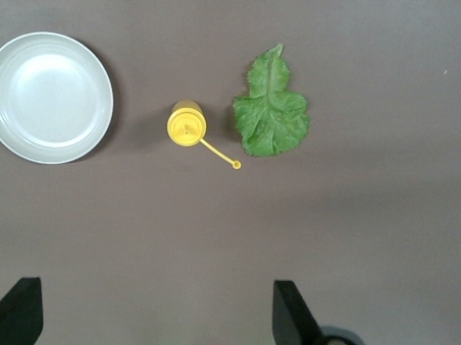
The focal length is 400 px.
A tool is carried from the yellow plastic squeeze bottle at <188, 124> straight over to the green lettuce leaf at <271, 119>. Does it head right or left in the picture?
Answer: right
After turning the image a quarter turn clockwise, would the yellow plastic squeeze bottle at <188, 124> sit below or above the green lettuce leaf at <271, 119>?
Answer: above
